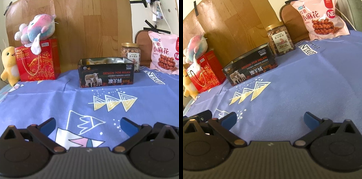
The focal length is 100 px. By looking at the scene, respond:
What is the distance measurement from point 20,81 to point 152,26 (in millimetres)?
800

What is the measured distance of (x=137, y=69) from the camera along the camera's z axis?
0.47m

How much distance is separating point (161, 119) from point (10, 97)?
532 mm

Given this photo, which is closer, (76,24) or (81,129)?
(81,129)

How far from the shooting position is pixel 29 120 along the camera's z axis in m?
0.23

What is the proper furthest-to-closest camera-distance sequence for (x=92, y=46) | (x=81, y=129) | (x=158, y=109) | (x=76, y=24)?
(x=92, y=46) > (x=76, y=24) > (x=158, y=109) > (x=81, y=129)

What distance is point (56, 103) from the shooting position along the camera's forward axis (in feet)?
0.93

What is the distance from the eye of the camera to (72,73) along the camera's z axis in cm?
48.3

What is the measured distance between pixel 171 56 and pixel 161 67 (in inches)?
3.55

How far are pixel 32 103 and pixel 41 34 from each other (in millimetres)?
281

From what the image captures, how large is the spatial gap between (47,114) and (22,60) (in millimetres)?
331

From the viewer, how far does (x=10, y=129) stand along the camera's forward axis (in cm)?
6.8

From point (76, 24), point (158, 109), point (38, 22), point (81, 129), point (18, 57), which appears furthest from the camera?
point (76, 24)

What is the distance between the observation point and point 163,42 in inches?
15.23

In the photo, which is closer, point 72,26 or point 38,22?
point 38,22

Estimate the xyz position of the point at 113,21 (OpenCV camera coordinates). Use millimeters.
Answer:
(123, -353, 430)

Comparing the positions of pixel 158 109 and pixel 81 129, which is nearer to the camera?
pixel 81 129

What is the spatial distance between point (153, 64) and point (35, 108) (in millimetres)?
617

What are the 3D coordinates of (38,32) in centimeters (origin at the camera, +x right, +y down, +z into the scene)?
(-20.6, -23.3, 33.1)

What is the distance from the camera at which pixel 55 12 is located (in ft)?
1.30

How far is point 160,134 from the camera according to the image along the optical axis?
64 mm

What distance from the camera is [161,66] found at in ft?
1.49

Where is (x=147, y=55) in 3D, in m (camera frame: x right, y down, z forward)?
(0.335, -0.201, 0.507)
